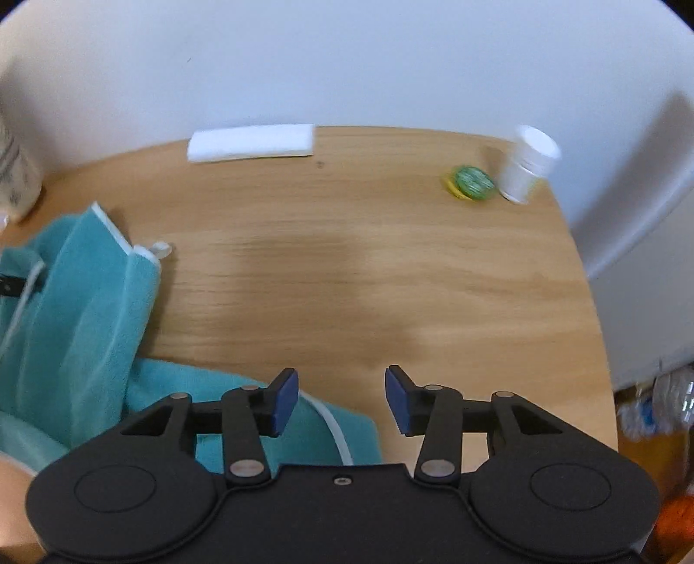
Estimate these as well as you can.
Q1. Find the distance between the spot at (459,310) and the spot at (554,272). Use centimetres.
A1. Looks like 10.6 centimetres.

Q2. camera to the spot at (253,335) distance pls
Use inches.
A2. Looks like 8.3 inches.

